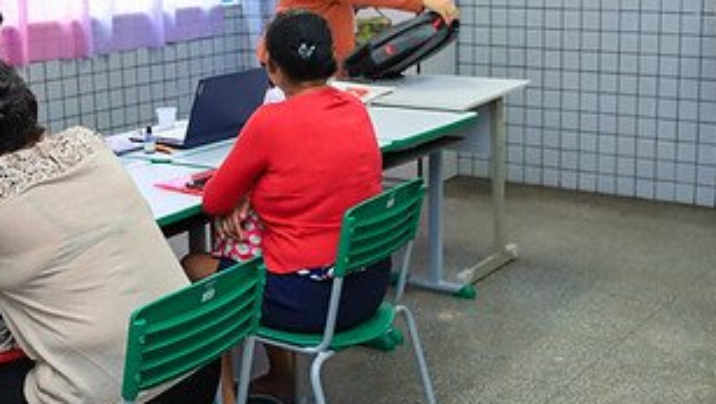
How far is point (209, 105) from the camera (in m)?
3.76
